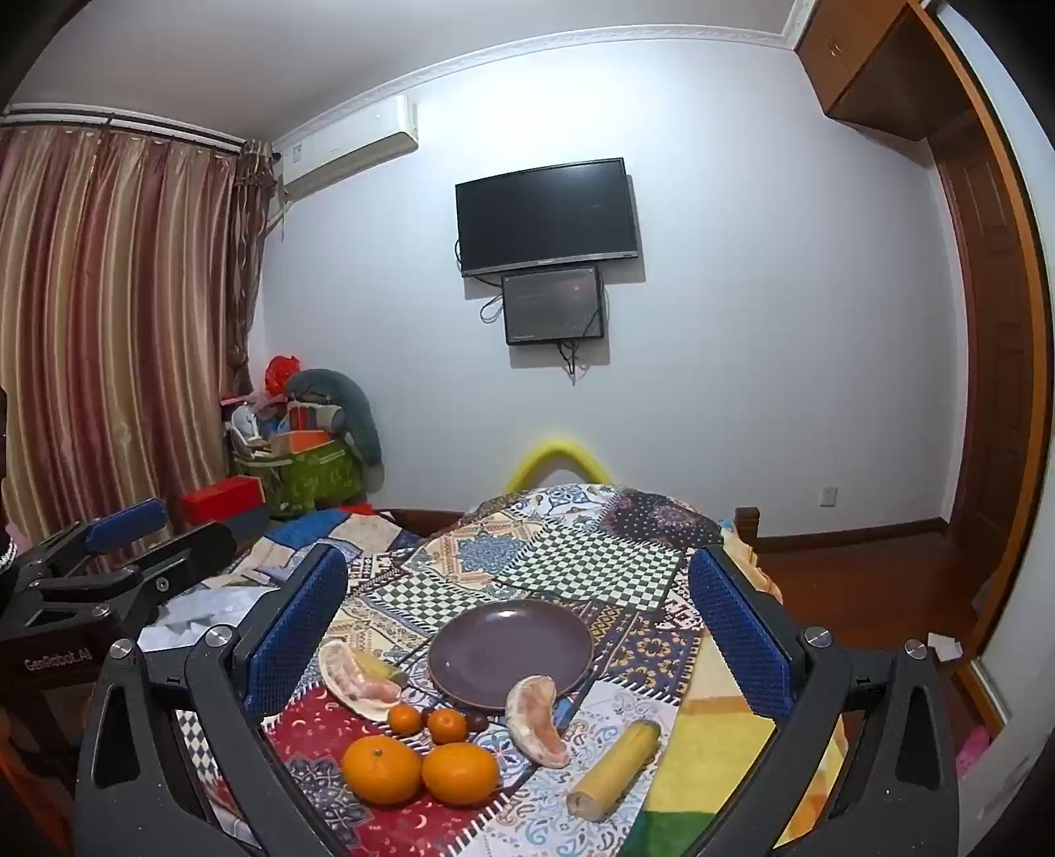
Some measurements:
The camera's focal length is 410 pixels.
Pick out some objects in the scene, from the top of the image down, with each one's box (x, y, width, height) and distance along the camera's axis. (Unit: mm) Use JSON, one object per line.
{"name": "white air conditioner", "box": [282, 95, 136, 104], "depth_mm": 1472}
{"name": "black wall-mounted television", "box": [456, 158, 183, 118], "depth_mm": 1415}
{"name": "yellow curved tube", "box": [504, 438, 107, 56], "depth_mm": 1691}
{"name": "green bag", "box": [233, 440, 131, 79], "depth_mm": 1612}
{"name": "red box", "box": [181, 475, 85, 50], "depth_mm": 1085}
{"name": "purple plate", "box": [427, 600, 166, 111], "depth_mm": 436}
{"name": "peeled pomelo segment", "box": [506, 675, 64, 93], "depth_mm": 328}
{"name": "orange fruit", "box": [387, 703, 35, 33], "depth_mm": 316}
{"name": "orange fruit", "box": [427, 709, 41, 36], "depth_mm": 304}
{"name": "orange fruit", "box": [422, 742, 78, 64], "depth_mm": 231}

